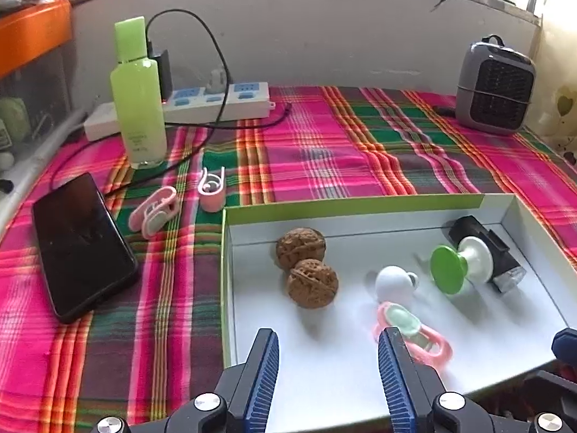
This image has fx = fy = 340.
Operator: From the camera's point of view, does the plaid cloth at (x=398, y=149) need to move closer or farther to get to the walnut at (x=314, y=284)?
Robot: closer
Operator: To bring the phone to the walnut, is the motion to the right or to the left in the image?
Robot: right
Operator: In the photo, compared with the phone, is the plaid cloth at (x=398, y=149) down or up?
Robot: up
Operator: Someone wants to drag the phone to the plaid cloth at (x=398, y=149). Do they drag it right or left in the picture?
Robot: right
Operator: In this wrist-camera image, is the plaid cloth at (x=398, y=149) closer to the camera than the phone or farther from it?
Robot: farther
